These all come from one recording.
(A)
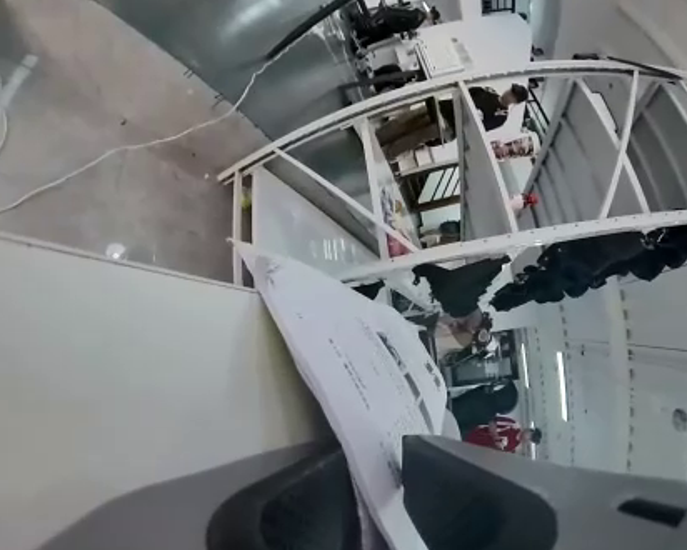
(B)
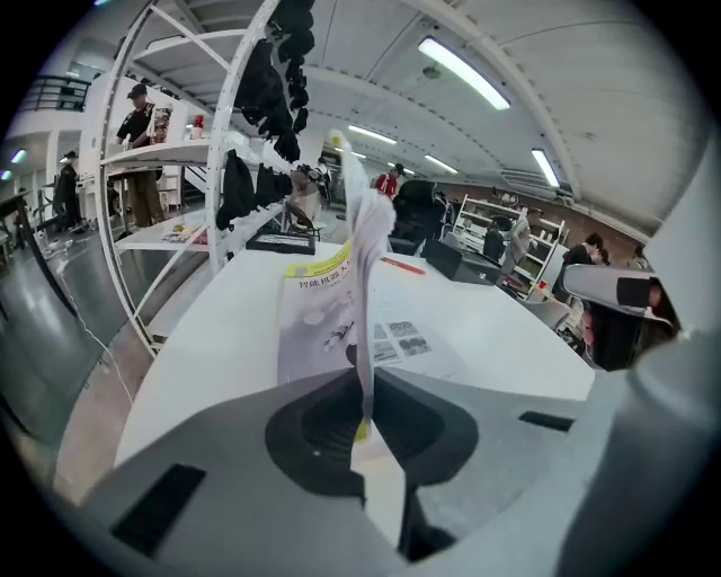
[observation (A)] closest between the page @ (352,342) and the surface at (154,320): The surface at (154,320).
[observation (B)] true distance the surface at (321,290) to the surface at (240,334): 4.4 inches.
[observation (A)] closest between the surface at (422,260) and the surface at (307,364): The surface at (307,364).
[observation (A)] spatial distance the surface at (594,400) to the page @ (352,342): 182.5 inches.
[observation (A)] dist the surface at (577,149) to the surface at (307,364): 47.6 inches.
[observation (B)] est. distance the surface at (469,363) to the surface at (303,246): 14.8 inches.
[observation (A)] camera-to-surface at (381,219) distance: 28.0 inches.
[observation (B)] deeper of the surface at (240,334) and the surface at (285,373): The surface at (240,334).
